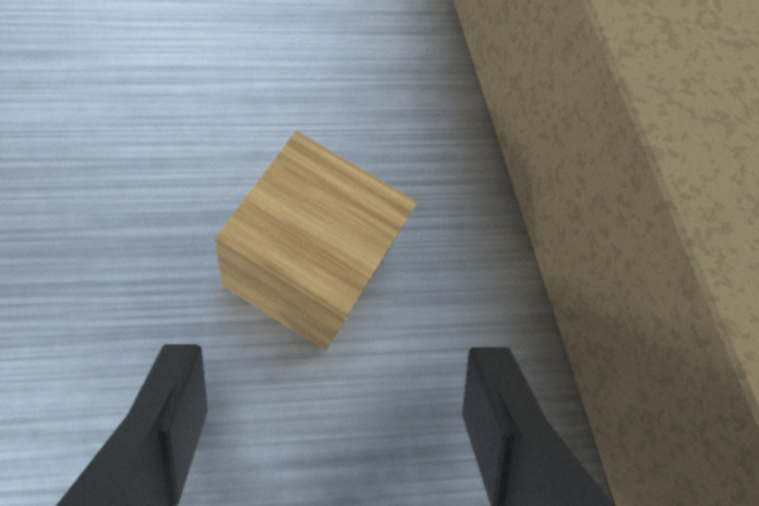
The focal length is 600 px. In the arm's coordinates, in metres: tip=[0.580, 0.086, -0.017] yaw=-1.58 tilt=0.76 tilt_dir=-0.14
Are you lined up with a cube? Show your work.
Cube: at (309, 239)
Going straight down, the gripper lands at: (322, 394)
Gap right in the image: about -0.006 m
Gap up in the image: about 0.025 m
Image right, in the arm's axes = (cos(yaw), sin(yaw)) = (cos(-1.58), sin(-1.58)) = (-0.009, -1.000)
Image up, in the arm's axes = (-sin(yaw), cos(yaw)) = (1.000, -0.009)
Move = gap right * image right + gap up * image up = -0.006 * (-0.009, -1.000) + 0.025 * (1.000, -0.009) = (0.025, 0.006) m
New position = tip + move = (0.580, 0.086) + (0.025, 0.006) = (0.605, 0.092) m
Length of the move = sqrt(0.025^2 + 0.006^2) = 0.026 m
Lined up (within 0.02 m)? 0.026 >= 0.02, so no
